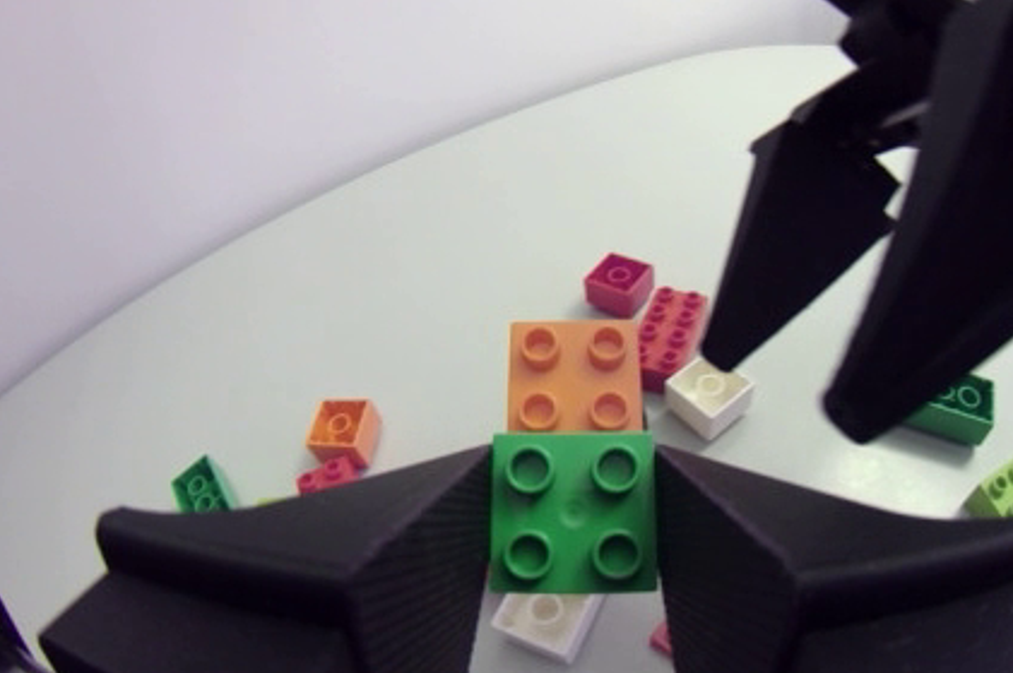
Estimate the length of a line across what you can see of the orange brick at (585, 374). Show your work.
Physical size ≈ 3.1 cm
Edge pixels: (508, 374), (638, 374)
Size in pixels = 638 − 508 = 130 px
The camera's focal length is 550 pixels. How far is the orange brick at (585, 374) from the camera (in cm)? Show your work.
Distance from the camera = focal length × physical size ÷ size in pixels = 550 × 3.1 ÷ 130 = 13.1 cm
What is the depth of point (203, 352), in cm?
36.2
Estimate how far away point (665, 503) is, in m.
0.092
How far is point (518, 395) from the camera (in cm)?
12.9
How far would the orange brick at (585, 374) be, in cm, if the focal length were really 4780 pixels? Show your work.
Distance from the camera = focal length × physical size ÷ size in pixels = 4780 × 3.1 ÷ 130 = 114.0 cm
